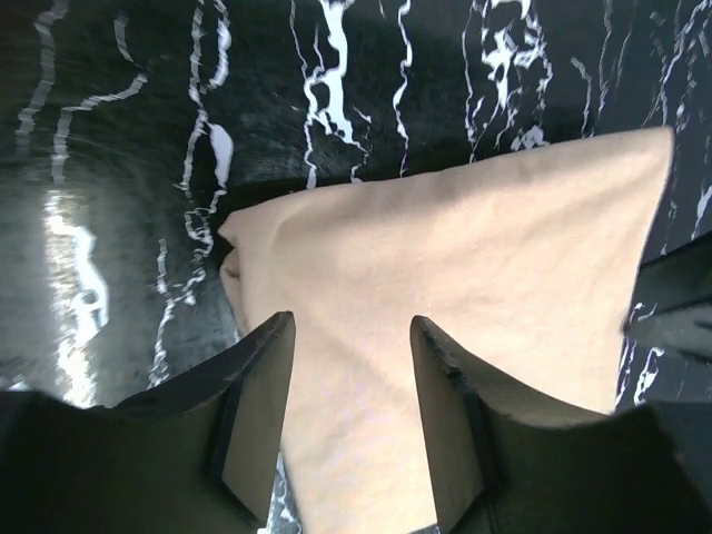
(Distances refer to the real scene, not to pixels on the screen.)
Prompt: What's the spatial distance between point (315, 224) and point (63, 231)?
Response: 105 millimetres

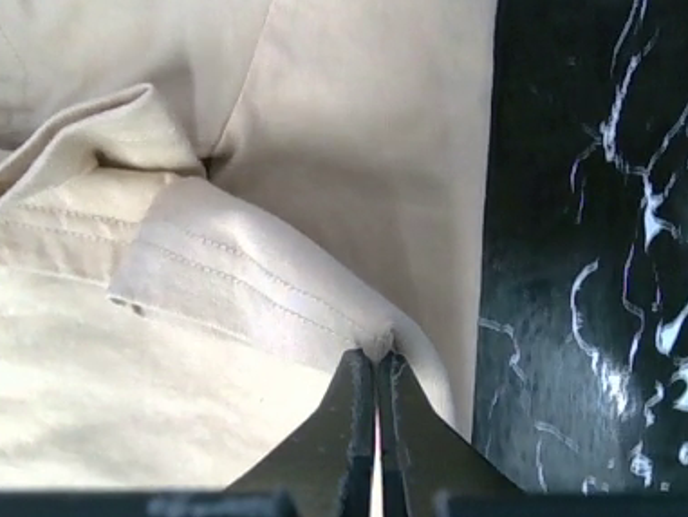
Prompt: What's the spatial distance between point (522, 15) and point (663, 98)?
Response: 44 millimetres

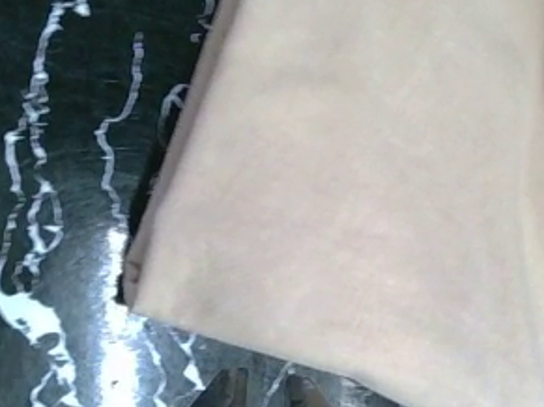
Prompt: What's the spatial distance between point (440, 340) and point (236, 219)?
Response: 107 millimetres

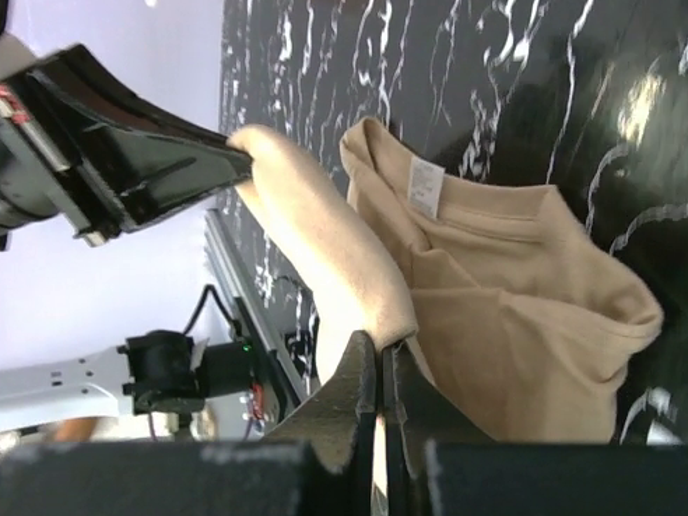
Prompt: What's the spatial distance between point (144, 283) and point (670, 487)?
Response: 955 millimetres

